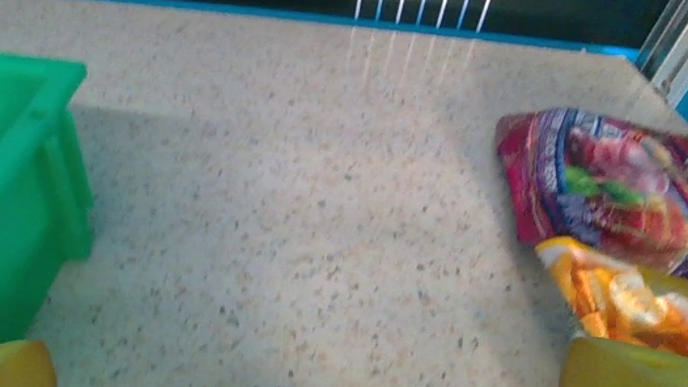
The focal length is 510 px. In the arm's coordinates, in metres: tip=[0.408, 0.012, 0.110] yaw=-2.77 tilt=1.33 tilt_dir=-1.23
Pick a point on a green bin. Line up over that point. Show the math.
Green bin: at (3, 191)
Where the gripper would land: below the image
Offset right in the image ≈ -0.086 m
Offset up in the image ≈ 0.063 m
Image right, in the arm's axes = (cos(yaw), sin(yaw)) = (cos(-2.77), sin(-2.77)) = (-0.932, -0.363)
Image up, in the arm's axes = (-sin(yaw), cos(yaw)) = (0.363, -0.932)
Move = offset right * image right + offset up * image up = -0.086 * (-0.932, -0.363) + 0.063 * (0.363, -0.932) = (0.103, -0.027) m
Target = tip + move = (0.408, 0.012) + (0.103, -0.027) = (0.511, -0.015) m
Distance to move = sqrt(0.103^2 + (-0.027)^2) = 0.106 m
Lined up before the move (within 0.02 m)? 0.106 >= 0.02, so no
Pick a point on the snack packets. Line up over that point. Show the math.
Snack packets: at (611, 191)
Where the gripper would land: below the image
Offset right in the image ≈ 0.154 m
Offset up in the image ≈ 0.131 m
Image right, in the arm's axes = (cos(yaw), sin(yaw)) = (cos(-2.77), sin(-2.77)) = (-0.932, -0.363)
Image up, in the arm's axes = (-sin(yaw), cos(yaw)) = (0.363, -0.932)
Move = offset right * image right + offset up * image up = 0.154 * (-0.932, -0.363) + 0.131 * (0.363, -0.932) = (-0.096, -0.178) m
Target = tip + move = (0.408, 0.012) + (-0.096, -0.178) = (0.312, -0.166) m
Distance to move = sqrt((-0.096)^2 + (-0.178)^2) = 0.202 m
Lined up before the move (within 0.02 m)? 0.202 >= 0.02, so no
